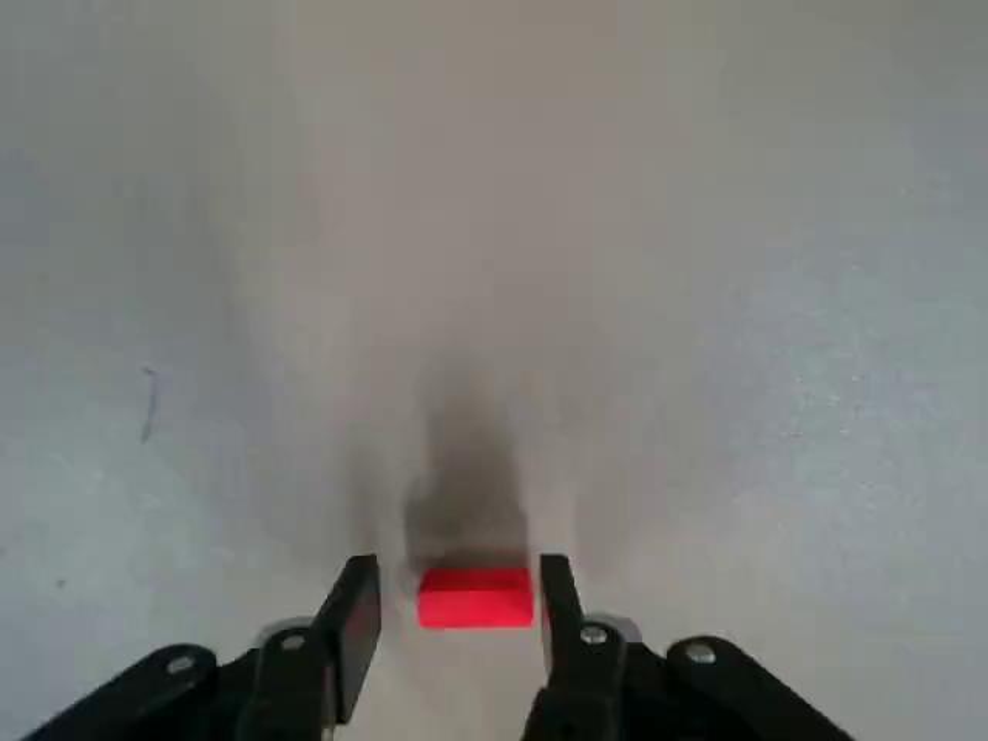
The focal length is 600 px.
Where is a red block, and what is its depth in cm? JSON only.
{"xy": [457, 598], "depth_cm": 16.0}
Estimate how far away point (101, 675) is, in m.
0.178
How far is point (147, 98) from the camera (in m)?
0.152
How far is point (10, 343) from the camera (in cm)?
16.3
